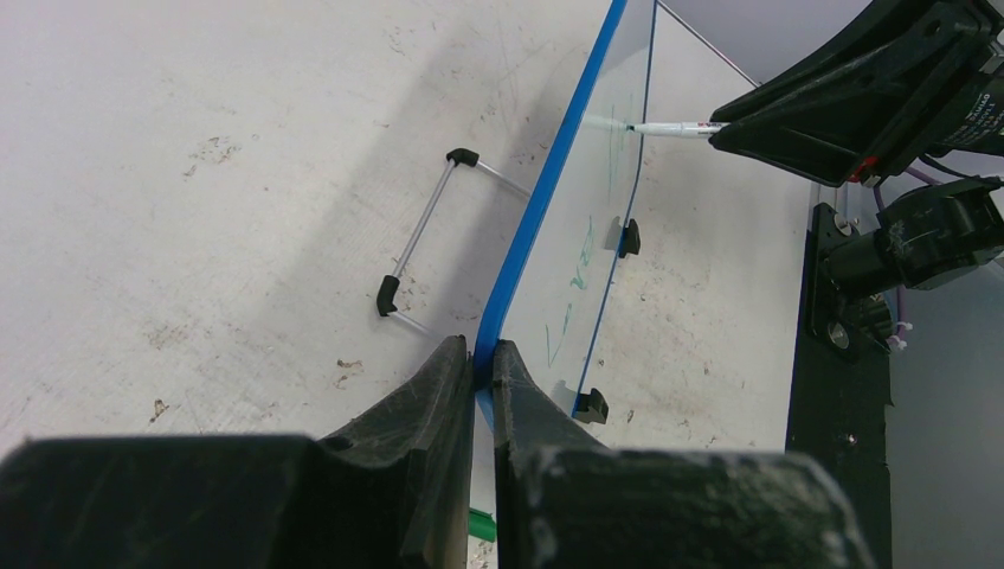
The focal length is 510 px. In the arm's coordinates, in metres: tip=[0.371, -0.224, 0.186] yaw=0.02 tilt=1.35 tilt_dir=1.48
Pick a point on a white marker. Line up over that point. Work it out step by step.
White marker: pixel (674, 130)
Going straight down, the gripper lands at: (359, 438)
Gap right in the image ≈ 0.150 m
Gap up in the image ≈ 0.184 m
Image right, in the arm's axes = (cos(yaw), sin(yaw)) = (cos(0.02), sin(0.02)) = (1.000, 0.020)
Image up, in the arm's axes = (-sin(yaw), cos(yaw)) = (-0.020, 1.000)
Move = gap right × image right + gap up × image up = 0.150 × (1.000, 0.020) + 0.184 × (-0.020, 1.000) = (0.146, 0.187) m
New position = tip + move = (0.371, -0.224) + (0.146, 0.187) = (0.517, -0.037) m
Distance to move = √(0.146² + 0.187²) = 0.237 m
Already lined up (within 0.02 m)? 0.237 ≥ 0.02, so no
